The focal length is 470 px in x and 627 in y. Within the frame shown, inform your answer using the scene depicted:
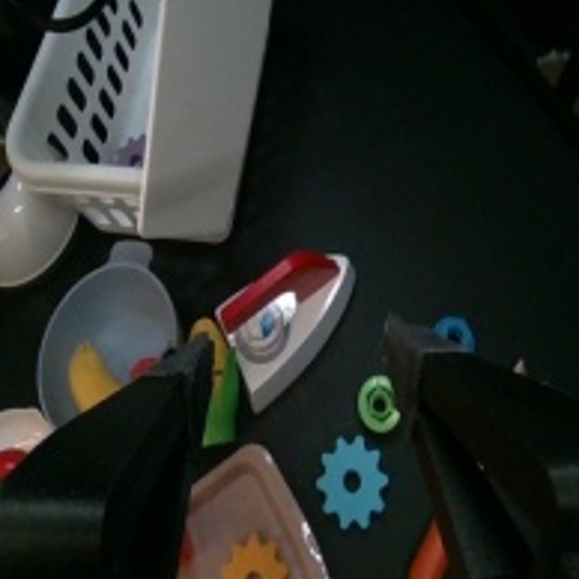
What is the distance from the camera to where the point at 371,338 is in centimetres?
36.3

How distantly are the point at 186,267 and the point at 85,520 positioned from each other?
349 millimetres

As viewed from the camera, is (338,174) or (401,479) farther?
(338,174)

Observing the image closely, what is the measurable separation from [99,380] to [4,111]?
0.18 m

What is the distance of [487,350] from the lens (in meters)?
0.34

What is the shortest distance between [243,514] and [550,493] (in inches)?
11.35

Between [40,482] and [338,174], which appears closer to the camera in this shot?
[40,482]

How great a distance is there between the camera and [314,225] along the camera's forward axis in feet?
1.33

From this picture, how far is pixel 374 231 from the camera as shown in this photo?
0.40m

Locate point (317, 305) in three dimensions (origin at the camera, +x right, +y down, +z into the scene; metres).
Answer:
(0.021, 0.009, 0.356)

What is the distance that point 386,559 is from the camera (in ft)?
1.02

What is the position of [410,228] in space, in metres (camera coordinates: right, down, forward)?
(0.100, -0.038, 0.392)

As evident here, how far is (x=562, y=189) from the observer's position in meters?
0.38

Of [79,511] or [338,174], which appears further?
[338,174]

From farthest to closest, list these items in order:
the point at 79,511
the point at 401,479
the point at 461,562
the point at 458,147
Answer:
the point at 458,147 > the point at 401,479 > the point at 461,562 > the point at 79,511

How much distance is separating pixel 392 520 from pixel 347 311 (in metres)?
0.12

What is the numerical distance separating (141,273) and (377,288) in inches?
7.26

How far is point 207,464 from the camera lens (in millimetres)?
348

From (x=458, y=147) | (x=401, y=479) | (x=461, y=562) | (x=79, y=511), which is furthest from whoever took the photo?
(x=458, y=147)

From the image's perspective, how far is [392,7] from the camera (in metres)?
0.49

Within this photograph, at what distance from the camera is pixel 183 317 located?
39.1cm

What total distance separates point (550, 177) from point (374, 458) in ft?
0.75

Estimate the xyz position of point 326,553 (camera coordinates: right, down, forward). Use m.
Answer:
(0.025, 0.135, 0.318)
